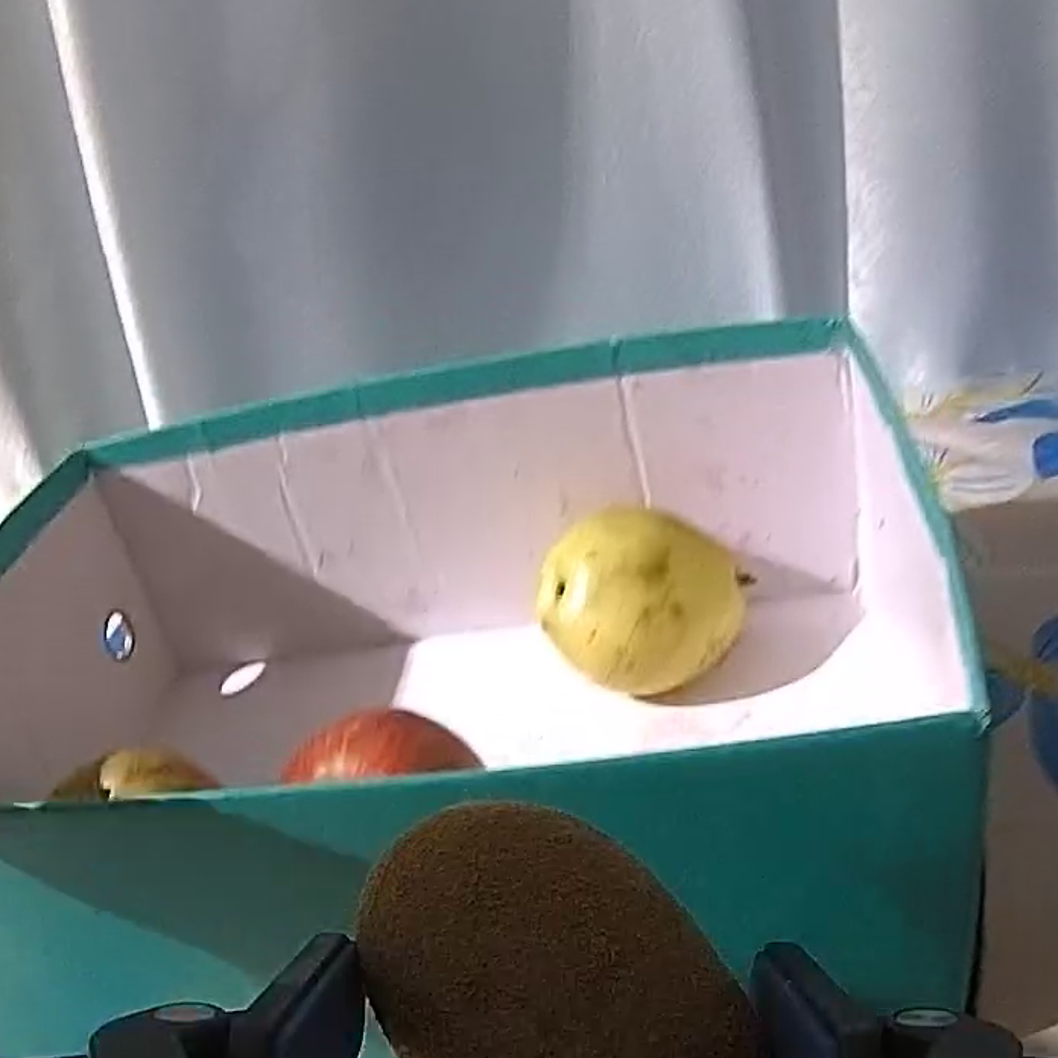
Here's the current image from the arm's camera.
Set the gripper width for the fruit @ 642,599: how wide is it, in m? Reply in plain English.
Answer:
The fruit @ 642,599 is roughly 0.07 m across.
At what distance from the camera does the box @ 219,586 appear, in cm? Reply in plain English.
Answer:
The camera is separated from the box @ 219,586 by 43 cm.
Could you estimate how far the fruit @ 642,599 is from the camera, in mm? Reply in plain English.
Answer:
The fruit @ 642,599 sits 352 mm from the camera.
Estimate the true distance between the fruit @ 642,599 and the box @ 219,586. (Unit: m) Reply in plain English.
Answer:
The fruit @ 642,599 and the box @ 219,586 sit about 0.18 m from each other.
